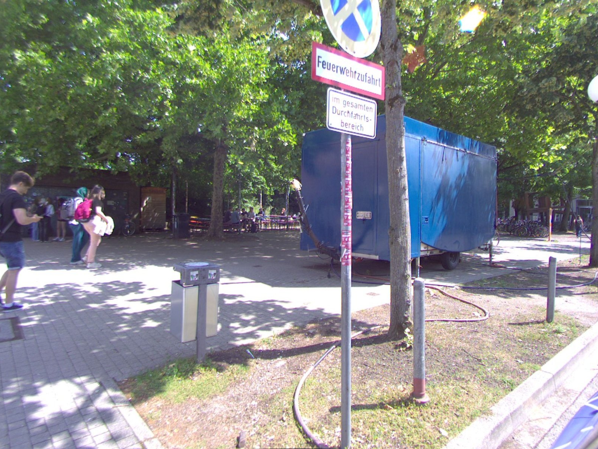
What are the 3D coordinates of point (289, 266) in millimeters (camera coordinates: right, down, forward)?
(-209, 907, 8432)

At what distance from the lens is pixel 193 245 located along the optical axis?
1310cm

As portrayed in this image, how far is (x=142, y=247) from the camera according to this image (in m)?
12.3

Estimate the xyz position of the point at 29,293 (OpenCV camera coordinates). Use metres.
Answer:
(-4.10, 1.00, 5.66)

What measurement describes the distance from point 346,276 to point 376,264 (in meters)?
1.85

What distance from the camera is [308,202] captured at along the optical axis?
8.29 m

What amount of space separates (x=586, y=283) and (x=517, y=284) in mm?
1576

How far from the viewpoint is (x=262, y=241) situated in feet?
48.9

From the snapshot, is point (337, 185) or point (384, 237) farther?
point (337, 185)

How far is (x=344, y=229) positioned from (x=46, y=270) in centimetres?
593

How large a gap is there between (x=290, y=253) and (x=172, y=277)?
14.7ft

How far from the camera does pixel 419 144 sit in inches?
278

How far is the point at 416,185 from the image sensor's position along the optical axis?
7.04m

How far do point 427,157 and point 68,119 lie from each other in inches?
350

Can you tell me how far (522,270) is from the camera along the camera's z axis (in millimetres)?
8951

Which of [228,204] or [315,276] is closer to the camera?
[315,276]

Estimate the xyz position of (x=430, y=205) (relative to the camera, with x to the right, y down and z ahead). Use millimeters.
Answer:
(2608, -365, 7357)

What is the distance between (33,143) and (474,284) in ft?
50.4

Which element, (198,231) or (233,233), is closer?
(233,233)

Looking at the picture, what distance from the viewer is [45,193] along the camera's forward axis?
16.8m

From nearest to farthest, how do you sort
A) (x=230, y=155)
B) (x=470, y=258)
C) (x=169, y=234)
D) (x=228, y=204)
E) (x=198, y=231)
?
(x=230, y=155)
(x=470, y=258)
(x=169, y=234)
(x=198, y=231)
(x=228, y=204)

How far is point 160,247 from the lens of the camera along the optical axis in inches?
492

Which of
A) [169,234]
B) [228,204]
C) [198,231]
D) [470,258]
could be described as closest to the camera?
[470,258]
